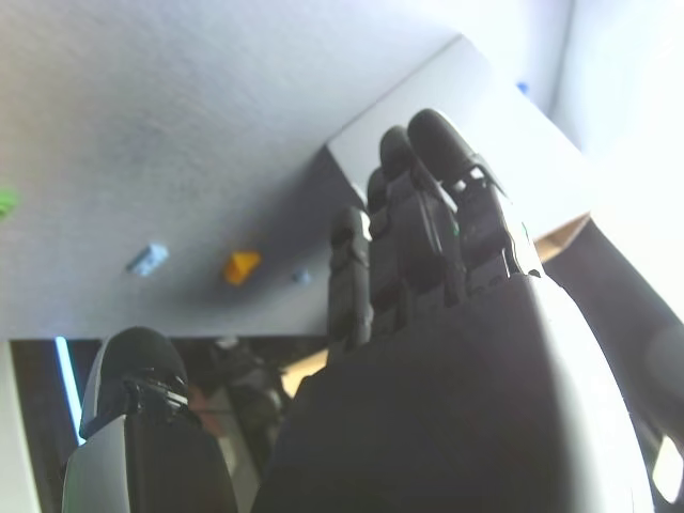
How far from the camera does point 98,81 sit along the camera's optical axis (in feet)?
0.607

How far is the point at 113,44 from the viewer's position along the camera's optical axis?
17.4cm

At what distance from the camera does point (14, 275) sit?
0.264 m

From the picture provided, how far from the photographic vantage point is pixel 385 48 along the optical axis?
0.257 metres

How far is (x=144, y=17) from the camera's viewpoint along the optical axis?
0.561 ft

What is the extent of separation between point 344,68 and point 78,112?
168mm

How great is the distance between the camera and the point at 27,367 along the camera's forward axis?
50.7cm

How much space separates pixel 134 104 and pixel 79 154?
49 mm

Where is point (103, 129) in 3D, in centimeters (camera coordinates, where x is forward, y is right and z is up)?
(20.8, -15.7, 8.6)

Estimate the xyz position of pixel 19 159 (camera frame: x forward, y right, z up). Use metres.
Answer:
(0.197, -0.200, 0.065)

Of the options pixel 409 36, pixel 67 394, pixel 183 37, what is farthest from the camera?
pixel 67 394

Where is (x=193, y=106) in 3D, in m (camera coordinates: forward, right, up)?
(0.224, -0.110, 0.106)

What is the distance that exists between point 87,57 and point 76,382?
0.575 metres

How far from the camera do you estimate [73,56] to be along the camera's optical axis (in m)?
0.169

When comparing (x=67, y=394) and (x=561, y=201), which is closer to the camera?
(x=561, y=201)

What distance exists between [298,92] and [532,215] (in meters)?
0.185

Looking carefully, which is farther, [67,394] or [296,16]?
[67,394]

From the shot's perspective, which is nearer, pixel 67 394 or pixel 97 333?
pixel 97 333

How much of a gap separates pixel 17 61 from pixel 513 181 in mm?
283

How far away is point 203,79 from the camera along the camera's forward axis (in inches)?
8.36

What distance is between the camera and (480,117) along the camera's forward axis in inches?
10.29

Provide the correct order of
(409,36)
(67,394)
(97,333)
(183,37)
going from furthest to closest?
(67,394)
(97,333)
(409,36)
(183,37)

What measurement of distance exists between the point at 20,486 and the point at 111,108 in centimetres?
52.9
